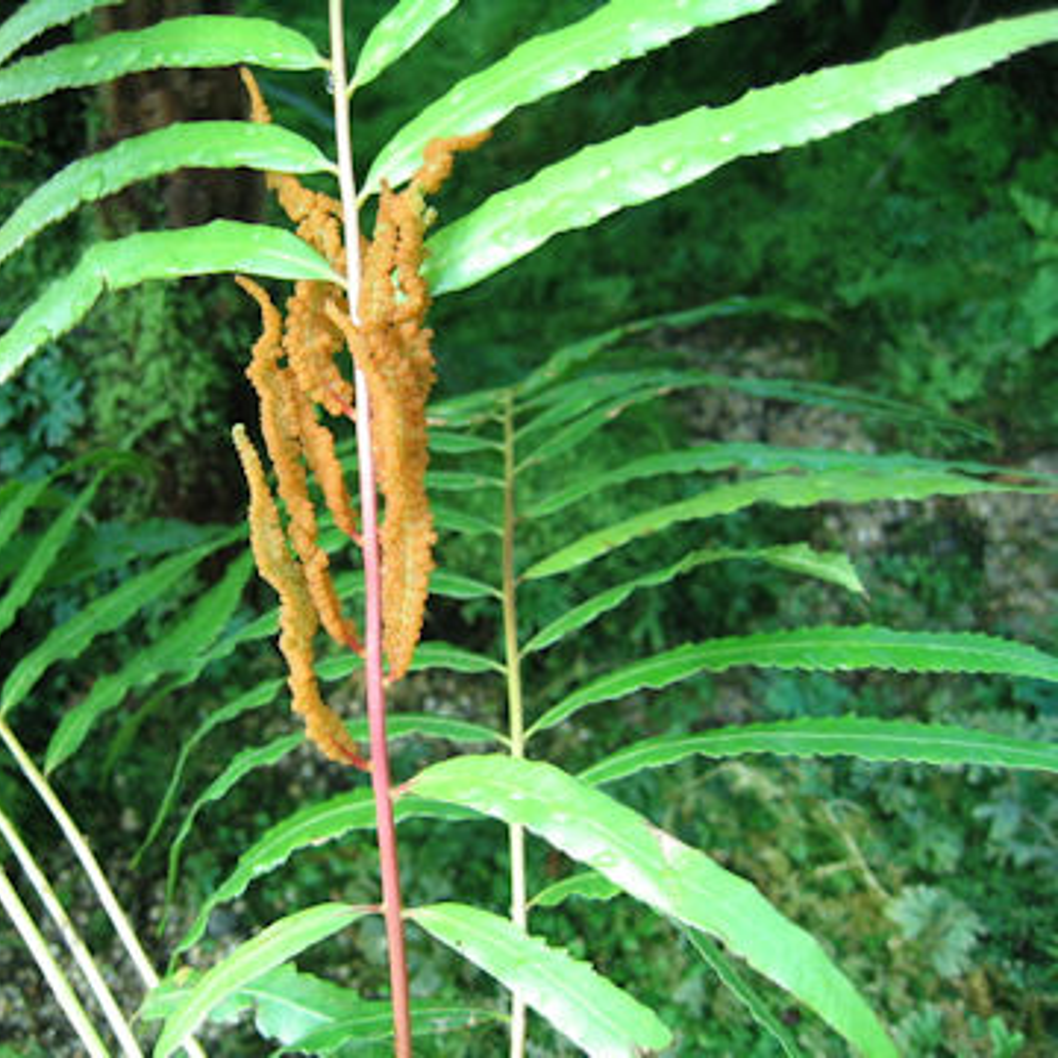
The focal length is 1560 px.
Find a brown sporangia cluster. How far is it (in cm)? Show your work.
Pixel: (307, 436)
Opposite edges: (254, 83), (324, 753)
Size in pixels = sqrt((324 - 254)^2 + (753 - 83)^2) = 674 px
True size: about 15.3 cm
Depth = focal length * true size / size in pixels = 1560 * 15.3 / 674 = 35.4 cm
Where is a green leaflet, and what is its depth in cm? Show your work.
Pixel: (765, 492)
Opposite edges: (524, 574), (1012, 486)
Size in pixels = sqrt((1012 - 524)^2 + (574 - 486)^2) = 496 px
True size: about 14.9 cm
Depth = focal length * true size / size in pixels = 1560 * 14.9 / 496 = 46.9 cm
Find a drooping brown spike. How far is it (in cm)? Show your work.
Pixel: (292, 462)
Opposite edges: (251, 280), (348, 648)
Size in pixels = sqrt((348 - 251)^2 + (648 - 280)^2) = 381 px
True size: about 8.7 cm
Depth = focal length * true size / size in pixels = 1560 * 8.7 / 381 = 35.6 cm
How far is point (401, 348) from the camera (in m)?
0.341
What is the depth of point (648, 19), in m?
0.352
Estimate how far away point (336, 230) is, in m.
0.363
